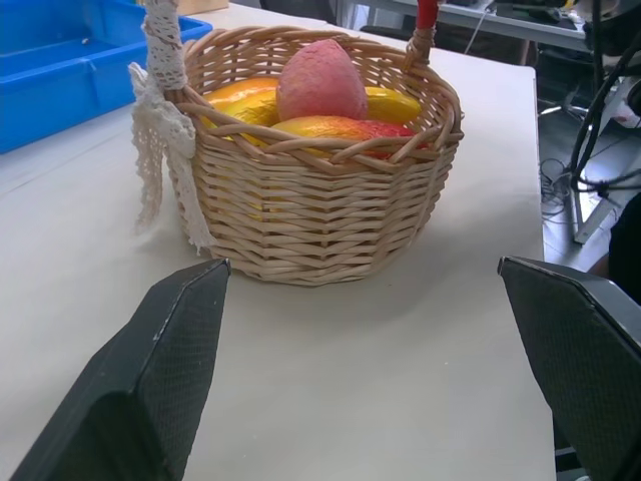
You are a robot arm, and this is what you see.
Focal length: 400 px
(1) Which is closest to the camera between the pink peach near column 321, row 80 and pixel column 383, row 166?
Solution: Pixel column 383, row 166.
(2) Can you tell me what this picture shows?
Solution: A wicker basket holding a pink fruit-like item and several yellow and red ones sits on a white table near a blue bin, with two dark gripper fingers in the foreground.
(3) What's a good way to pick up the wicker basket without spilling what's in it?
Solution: Lift it slowly by its handle and keep it level so nothing rolls out.
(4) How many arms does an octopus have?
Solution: An octopus has eight arms.
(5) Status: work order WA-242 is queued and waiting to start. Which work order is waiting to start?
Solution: The work order waiting to start is WA-242.
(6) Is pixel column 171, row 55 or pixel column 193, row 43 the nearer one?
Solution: Pixel column 171, row 55.
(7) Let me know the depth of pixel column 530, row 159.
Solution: 0.426 metres.
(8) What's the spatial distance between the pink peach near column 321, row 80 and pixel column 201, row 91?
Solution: 0.088 metres.
